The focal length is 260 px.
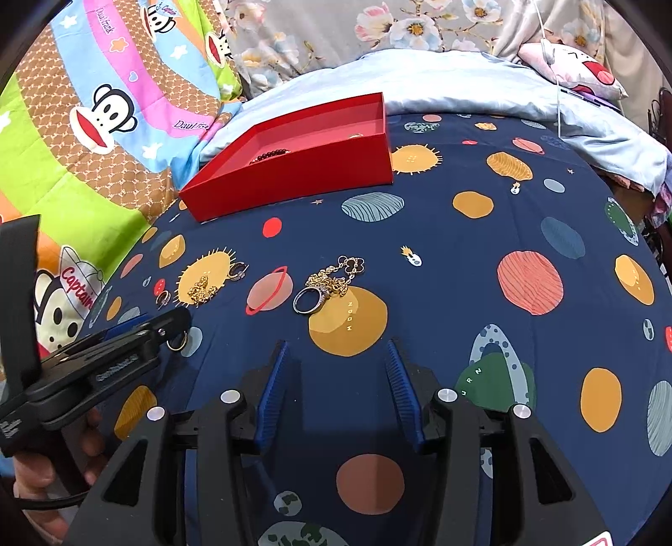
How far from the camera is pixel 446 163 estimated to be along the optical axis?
0.227 metres

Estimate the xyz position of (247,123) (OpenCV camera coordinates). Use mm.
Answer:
(-205, -363, 485)

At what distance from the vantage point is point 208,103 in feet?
1.884

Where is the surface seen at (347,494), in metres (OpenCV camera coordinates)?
(0.004, 0.093, 0.086)

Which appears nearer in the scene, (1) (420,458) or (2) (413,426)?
(2) (413,426)

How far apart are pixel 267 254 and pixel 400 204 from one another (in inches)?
4.48

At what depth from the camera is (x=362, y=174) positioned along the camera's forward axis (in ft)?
0.706

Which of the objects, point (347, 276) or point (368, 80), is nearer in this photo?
point (347, 276)

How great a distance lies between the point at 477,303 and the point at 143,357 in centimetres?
18.6

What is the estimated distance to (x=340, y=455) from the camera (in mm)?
100

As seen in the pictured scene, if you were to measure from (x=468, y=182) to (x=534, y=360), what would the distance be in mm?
163

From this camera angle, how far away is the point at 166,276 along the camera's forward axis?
0.774ft

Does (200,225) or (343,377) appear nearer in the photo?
(343,377)

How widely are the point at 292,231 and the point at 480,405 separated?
181 millimetres

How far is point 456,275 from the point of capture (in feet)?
0.471

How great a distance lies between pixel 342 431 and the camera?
0.107 meters

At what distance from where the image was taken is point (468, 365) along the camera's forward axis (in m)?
0.109
